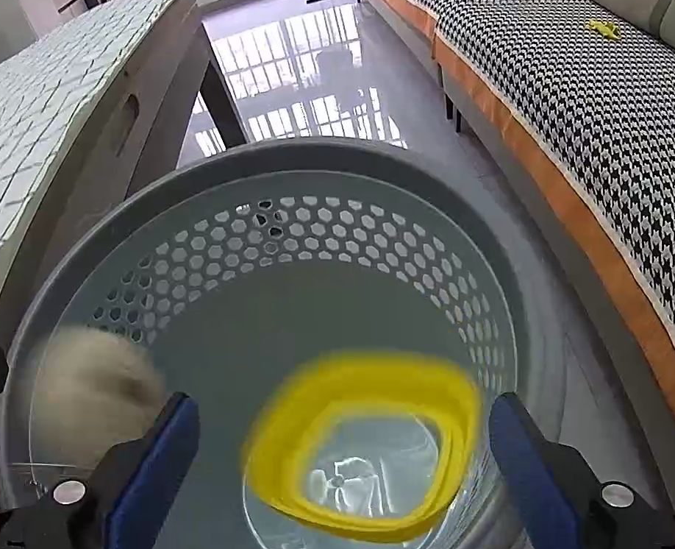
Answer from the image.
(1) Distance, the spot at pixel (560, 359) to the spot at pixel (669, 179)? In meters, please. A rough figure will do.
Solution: 0.56 m.
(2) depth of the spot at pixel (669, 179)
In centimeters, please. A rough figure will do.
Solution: 50 cm.
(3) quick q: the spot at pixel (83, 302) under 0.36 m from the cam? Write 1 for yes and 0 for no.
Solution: 1
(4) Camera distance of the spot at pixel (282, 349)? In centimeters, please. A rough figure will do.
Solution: 33 cm.
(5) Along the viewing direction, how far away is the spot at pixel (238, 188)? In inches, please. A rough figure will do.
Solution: 10 in.
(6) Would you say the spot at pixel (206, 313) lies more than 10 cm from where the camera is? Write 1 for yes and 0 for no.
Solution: 1
